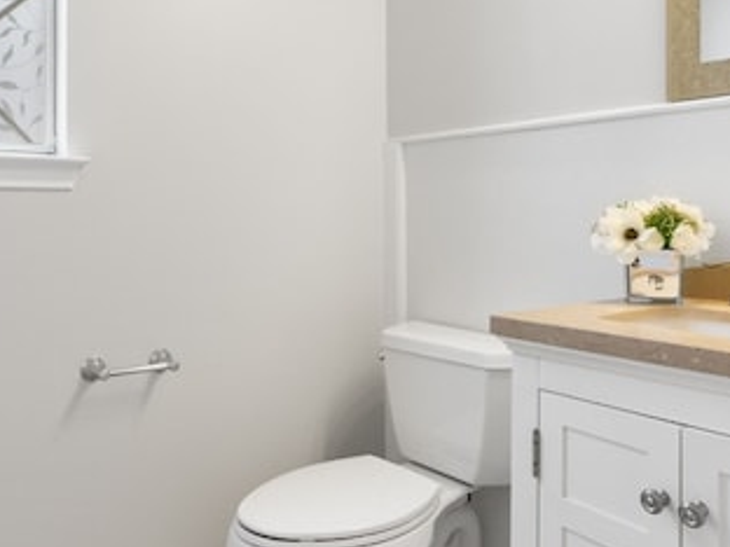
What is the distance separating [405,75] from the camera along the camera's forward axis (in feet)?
6.99

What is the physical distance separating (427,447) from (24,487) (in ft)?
3.02

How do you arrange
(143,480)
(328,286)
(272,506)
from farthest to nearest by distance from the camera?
(328,286) → (143,480) → (272,506)

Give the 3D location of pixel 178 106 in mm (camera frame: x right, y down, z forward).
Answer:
(-463, -416, 1787)

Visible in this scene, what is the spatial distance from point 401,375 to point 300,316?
35 centimetres

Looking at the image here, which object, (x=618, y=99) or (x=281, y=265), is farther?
(x=281, y=265)

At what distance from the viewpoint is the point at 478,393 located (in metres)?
1.70

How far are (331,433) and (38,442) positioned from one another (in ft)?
2.68

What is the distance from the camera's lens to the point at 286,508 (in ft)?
5.00

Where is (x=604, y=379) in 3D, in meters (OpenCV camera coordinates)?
(0.35, 0.15, 1.13)

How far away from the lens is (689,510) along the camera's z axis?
1017 mm

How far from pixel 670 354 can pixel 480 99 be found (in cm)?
106

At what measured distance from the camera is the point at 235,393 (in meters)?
1.95

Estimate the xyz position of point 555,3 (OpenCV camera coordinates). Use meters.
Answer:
(0.44, -0.63, 1.70)

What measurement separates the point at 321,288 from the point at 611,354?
1.13 meters

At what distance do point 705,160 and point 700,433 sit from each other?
25.9 inches

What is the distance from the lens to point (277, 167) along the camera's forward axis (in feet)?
6.53

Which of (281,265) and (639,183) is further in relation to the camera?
(281,265)

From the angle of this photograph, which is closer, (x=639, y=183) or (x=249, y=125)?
(x=639, y=183)

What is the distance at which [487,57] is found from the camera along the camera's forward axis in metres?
1.88

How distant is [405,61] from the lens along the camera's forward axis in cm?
213

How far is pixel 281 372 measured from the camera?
2046 millimetres

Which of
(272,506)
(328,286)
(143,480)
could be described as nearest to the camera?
(272,506)
